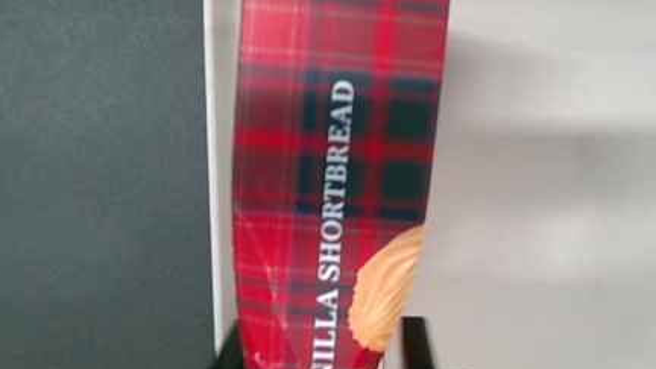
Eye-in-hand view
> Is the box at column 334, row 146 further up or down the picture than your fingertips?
In the picture, the box at column 334, row 146 appears further up.
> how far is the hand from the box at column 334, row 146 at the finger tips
That's about 7.4 centimeters.
